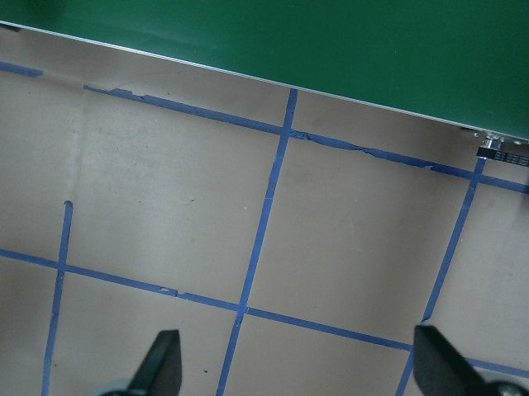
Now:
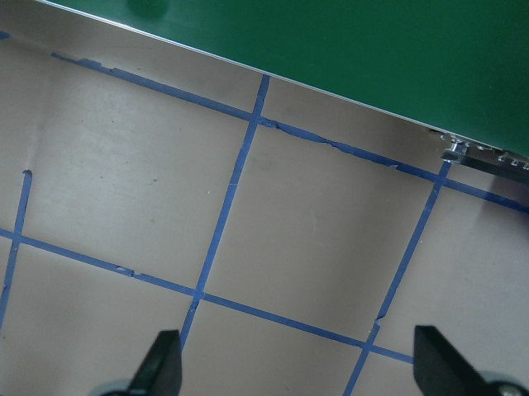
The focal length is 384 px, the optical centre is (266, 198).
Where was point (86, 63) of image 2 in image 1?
[117, 92]
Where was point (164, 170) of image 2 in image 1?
[200, 190]
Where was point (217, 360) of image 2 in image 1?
[265, 372]
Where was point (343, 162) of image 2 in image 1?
[377, 167]
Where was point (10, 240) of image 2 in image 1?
[55, 270]
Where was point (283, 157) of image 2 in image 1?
[316, 167]
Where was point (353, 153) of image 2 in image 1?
[386, 158]
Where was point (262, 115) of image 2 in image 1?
[293, 128]
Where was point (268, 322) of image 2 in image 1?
[313, 331]
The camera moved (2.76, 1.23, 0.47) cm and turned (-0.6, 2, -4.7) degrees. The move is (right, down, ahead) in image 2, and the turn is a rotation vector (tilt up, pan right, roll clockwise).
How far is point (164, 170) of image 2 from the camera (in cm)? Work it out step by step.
Match in image 1: (200, 190)
Lens distortion: small
With the camera's turn undone = (200, 190) rotated by (0.6, -2, 4.7) degrees = (187, 180)
Disparity in x = 187 - 164 = 23 px
Pixels from centre = 187 - 266 = -79 px
Depth = (focal length × move right - pixels from centre × move ahead) / disparity = (384 × 2.76 - (-79) × 0.47) / 23 = (1059.84 - (-37.13)) / 23 = 1096.97 / 23 = 47.7 cm
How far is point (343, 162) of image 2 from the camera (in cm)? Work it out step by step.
Match in image 1: (377, 167)
Lens distortion: small
With the camera's turn undone = (377, 167) rotated by (0.6, -2, 4.7) degrees = (365, 172)
Disparity in x = 365 - 343 = 22 px
Pixels from centre = 365 - 266 = 99 px
Depth = (focal length × move right - pixels from centre × move ahead) / disparity = (384 × 2.76 - 99 × 0.47) / 22 = (1059.84 - 46.53) / 22 = 1013.31 / 22 = 46.1 cm
